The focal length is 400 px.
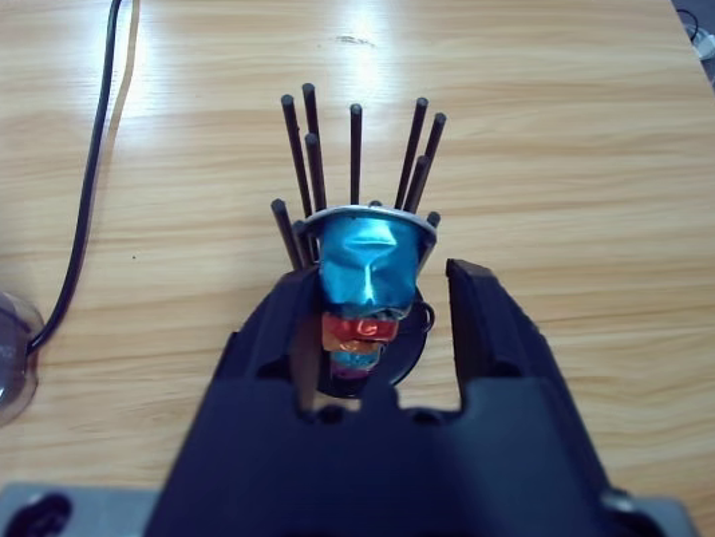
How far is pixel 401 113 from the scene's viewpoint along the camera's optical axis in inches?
14.52

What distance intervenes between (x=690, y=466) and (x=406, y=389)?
0.215 metres

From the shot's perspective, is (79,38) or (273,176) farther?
(79,38)

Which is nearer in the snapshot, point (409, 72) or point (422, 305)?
point (422, 305)

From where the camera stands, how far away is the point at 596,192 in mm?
348

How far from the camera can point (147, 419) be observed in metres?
0.268

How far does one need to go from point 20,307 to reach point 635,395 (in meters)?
0.444

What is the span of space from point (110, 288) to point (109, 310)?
0.053 ft

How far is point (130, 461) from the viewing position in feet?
0.849

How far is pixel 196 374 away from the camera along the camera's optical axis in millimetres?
280

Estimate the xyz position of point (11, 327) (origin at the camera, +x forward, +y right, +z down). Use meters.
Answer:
(0.258, -0.219, 0.037)

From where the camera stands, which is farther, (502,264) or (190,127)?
(190,127)

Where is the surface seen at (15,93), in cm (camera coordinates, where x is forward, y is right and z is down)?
(35.8, -29.6, -15.2)

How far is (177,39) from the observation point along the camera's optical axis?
0.387 m

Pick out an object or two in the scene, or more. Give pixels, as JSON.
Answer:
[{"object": "capsule rack", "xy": [355, 150]}, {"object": "black cable", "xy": [99, 150]}, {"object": "blue capsule", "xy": [363, 271]}]

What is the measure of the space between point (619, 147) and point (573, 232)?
0.358ft

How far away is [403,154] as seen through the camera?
0.352 meters

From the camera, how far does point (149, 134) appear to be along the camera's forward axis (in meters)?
0.348
